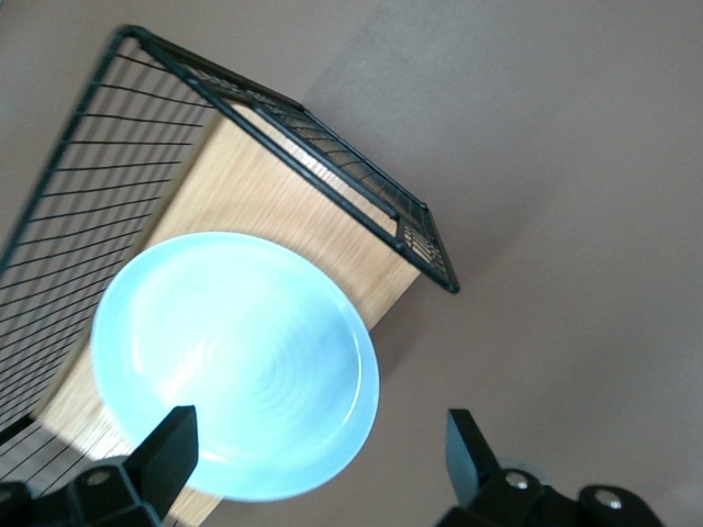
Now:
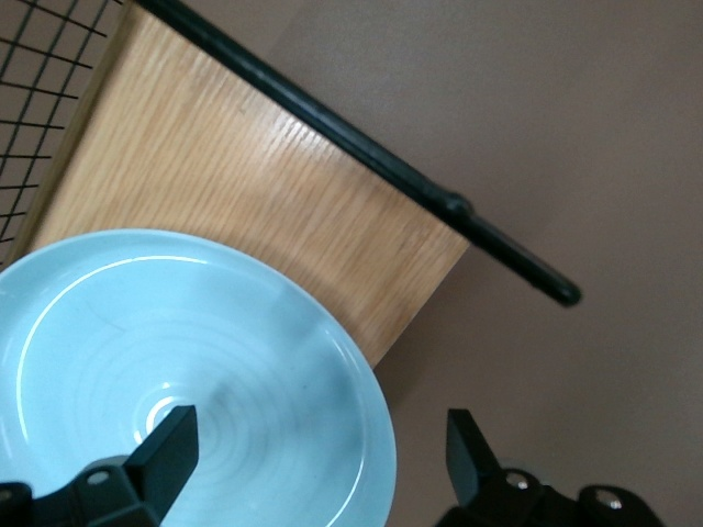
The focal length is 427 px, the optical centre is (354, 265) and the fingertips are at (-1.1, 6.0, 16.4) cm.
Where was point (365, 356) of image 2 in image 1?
[364, 323]
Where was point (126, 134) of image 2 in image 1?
[219, 170]
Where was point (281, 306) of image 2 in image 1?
[310, 286]
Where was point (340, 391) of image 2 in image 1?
[345, 346]
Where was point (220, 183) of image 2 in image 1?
[277, 204]
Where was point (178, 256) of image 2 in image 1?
[248, 249]
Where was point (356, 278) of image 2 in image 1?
[361, 271]
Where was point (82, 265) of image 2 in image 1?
[187, 250]
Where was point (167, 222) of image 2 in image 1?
[240, 227]
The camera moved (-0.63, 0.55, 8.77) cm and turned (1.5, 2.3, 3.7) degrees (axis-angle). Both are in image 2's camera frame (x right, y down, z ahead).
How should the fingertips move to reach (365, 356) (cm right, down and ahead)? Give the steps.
Same point in image 1: (364, 323)
Lens distortion: small
Without the rotation = (364, 323) rotated by (-1.5, -2.3, -3.7) degrees = (351, 334)
Shift in y = 334 - 356 = -22 px
Pixels from centre = 334 - 265 = 69 px
Depth = (focal length · move down - pixels from centre · move ahead) / shift = (427 · 0.55 - 69 · 8.77) / (-22) = (234.85 - 605.13) / (-22) = -370.28 / (-22) = 16.8 cm
Right of the camera = (x - centre x) · depth / focal length = (365 - 354) · 16.8 / 427 = 0.4 cm
Down from the camera = (y - centre y) · depth / focal length = (356 - 265) · 16.8 / 427 = 3.6 cm
From the fingertips = (right, down, depth) - fingertips = (0.4, 3.6, 16.8) - (-1.1, 6.0, 16.4) = (1.5, -2.4, 0.4) cm
Would closing now pinch that exact spot? no
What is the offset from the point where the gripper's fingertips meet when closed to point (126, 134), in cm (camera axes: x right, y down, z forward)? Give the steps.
Same point in image 1: (219, 170)
Lens distortion: small
Without the rotation = (219, 170) rotated by (-1.5, -2.3, -3.7) degrees = (195, 190)
Shift in x = 195 - 126 = 69 px
Pixels from centre = 195 - 354 = -159 px
Depth = (focal length · move right - pixels from centre · move ahead) / shift = (427 · (-0.63) - (-159) · 8.77) / 69 = (-269.01 - (-1394.43)) / 69 = 1125.42 / 69 = 16.3 cm
Right of the camera = (x - centre x) · depth / focal length = (126 - 354) · 16.3 / 427 = -8.7 cm
Down from the camera = (y - centre y) · depth / focal length = (134 - 265) · 16.3 / 427 = -5.0 cm
From the fingertips = (right, down, depth) - fingertips = (-8.7, -5.0, 16.3) - (-1.1, 6.0, 16.4) = (-7.6, -11.0, -0.1) cm
Would closing now pinch that exact spot? no
